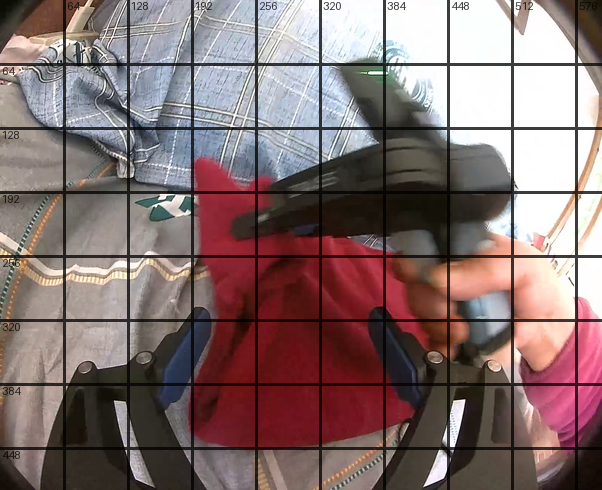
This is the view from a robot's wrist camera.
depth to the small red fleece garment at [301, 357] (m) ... 0.151
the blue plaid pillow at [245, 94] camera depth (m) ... 0.251
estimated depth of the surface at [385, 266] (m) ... 0.298
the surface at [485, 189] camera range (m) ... 0.064
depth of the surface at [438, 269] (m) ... 0.093
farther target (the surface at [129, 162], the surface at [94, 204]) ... surface at [129, 162]
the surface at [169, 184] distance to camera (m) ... 0.265
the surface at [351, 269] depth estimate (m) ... 0.247
